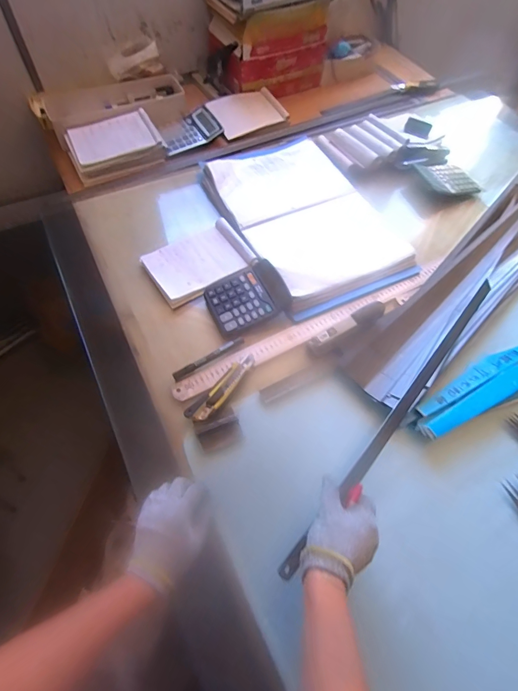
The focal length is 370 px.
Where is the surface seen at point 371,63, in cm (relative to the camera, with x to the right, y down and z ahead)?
(38.5, -96.5, 127.5)

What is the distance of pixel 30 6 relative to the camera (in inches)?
37.43

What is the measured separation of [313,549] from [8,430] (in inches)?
58.94

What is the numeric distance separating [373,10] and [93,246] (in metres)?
1.427

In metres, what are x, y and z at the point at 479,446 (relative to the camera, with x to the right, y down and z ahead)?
(0.367, 0.167, 0.619)

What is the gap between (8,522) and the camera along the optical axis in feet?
4.622

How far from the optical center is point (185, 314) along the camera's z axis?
710mm

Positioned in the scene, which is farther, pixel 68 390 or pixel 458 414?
pixel 68 390

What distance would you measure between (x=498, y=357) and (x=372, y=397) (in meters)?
0.274

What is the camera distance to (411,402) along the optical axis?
585 mm

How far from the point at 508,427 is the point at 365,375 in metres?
0.252

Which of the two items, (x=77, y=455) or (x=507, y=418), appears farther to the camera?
(x=77, y=455)

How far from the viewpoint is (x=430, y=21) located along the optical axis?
153.1 cm

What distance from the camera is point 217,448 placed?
0.596 m

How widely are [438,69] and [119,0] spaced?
1.427m

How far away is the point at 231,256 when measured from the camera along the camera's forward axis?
779 mm

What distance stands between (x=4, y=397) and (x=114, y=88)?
121.0 centimetres

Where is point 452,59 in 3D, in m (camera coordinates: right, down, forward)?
(0.885, -1.304, 1.697)

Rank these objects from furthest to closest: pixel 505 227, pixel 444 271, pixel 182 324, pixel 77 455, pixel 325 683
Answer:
1. pixel 77 455
2. pixel 505 227
3. pixel 444 271
4. pixel 182 324
5. pixel 325 683

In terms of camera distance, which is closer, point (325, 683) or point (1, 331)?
point (325, 683)

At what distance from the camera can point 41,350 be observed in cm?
155.7

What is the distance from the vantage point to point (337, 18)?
133.6 centimetres

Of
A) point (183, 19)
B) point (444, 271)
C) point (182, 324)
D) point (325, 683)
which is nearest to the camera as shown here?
point (325, 683)
